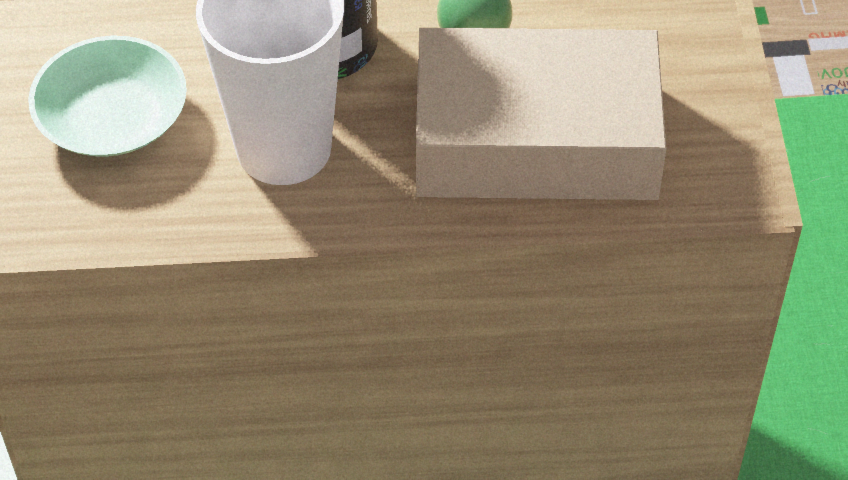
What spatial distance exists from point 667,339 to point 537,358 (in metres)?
0.075

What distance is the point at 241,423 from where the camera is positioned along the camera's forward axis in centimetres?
112.6

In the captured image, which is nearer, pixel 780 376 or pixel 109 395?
pixel 109 395

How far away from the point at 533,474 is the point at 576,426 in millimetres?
61

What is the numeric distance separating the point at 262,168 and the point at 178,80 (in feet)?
0.250

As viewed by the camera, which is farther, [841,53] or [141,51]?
[841,53]

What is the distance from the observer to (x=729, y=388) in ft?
3.700

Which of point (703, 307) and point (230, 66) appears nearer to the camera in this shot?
point (230, 66)

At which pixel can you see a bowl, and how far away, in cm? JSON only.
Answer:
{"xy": [107, 95], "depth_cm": 105.9}

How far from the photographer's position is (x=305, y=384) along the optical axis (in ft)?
3.595

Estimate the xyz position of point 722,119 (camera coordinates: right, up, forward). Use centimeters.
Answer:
(16.5, 6.6, 105.2)

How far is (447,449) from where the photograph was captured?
1.165 meters

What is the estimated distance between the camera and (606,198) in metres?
1.017

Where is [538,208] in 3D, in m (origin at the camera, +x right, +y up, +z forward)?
(0.061, 0.017, 1.015)

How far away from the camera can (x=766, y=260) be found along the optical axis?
1024mm

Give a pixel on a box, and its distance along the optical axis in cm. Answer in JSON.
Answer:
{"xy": [539, 114], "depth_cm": 99.7}

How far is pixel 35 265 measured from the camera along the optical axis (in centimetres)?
99.4

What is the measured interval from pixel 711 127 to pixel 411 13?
18.7 centimetres

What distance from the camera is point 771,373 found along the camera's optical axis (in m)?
1.489
